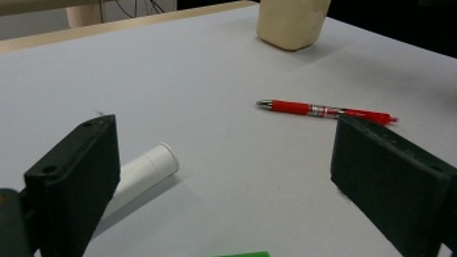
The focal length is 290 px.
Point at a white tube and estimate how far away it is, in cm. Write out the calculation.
Pixel: (154, 165)
Opposite edges: (124, 164), (142, 192)
Apparent size = √((142 − 124)² + (192 − 164)²) = 33 px
Real size ≈ 2.3 cm
Depth = focal length × real size / apparent size = 290 × 2.3 / 33 = 20.2 cm
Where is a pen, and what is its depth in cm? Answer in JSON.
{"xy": [290, 106], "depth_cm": 30.4}
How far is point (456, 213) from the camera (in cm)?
6.1
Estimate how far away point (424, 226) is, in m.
0.065
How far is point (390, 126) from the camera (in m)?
0.305
